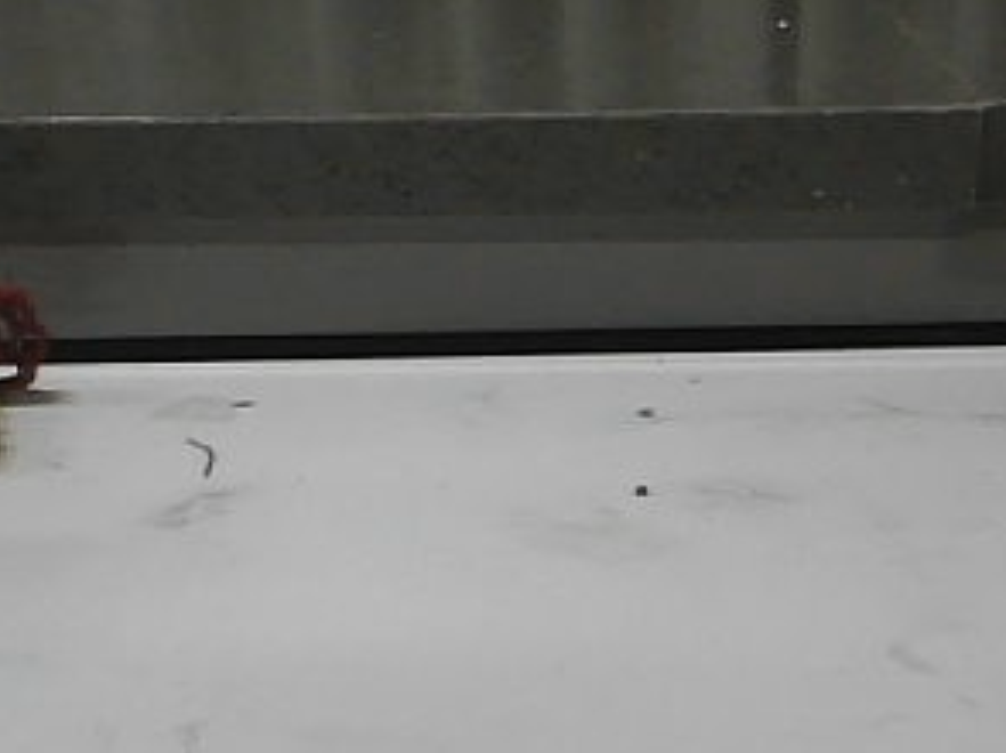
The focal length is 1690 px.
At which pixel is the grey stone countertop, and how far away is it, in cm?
(135, 66), 125.5 cm
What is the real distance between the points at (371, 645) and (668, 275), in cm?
25.1
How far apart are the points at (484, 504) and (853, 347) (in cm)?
18.8
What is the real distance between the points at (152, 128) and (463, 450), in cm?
17.0
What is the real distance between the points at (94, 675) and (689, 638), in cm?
16.1
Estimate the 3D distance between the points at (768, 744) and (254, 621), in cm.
15.1
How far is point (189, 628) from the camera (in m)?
0.472
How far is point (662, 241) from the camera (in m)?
0.655
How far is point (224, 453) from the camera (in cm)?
58.3
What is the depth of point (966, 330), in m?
0.663
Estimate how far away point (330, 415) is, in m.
0.610
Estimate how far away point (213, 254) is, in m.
0.651
